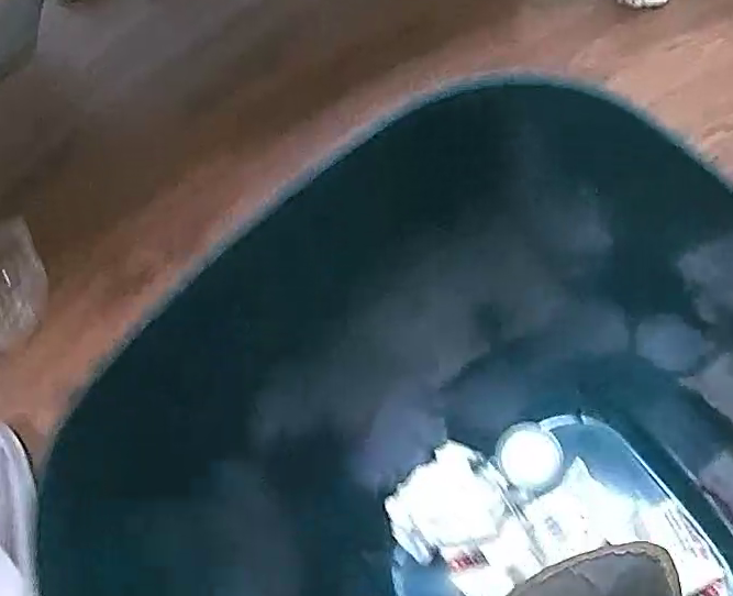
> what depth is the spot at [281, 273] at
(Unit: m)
Approximately 0.214 m.
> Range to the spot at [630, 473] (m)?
Roughly 0.376 m.
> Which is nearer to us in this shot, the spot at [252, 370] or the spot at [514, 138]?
That would be the spot at [514, 138].
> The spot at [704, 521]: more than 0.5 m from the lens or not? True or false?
false
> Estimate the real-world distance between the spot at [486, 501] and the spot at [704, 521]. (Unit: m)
approx 0.132 m
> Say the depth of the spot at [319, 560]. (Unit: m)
It's about 0.322 m away.
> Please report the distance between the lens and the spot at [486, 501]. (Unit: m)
That's 0.365 m.
